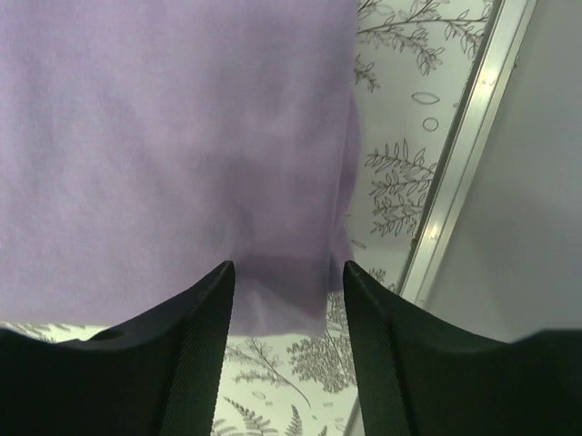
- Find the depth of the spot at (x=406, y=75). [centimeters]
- Around 14.5 centimeters.
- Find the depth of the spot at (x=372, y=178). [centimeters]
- Around 16.4 centimeters.
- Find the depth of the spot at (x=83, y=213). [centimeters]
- Around 14.4 centimeters.
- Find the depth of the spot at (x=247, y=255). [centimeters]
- Around 15.1 centimeters.
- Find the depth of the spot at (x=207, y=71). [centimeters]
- Around 12.7 centimeters.
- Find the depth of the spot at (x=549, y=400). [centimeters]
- Around 3.5 centimeters.
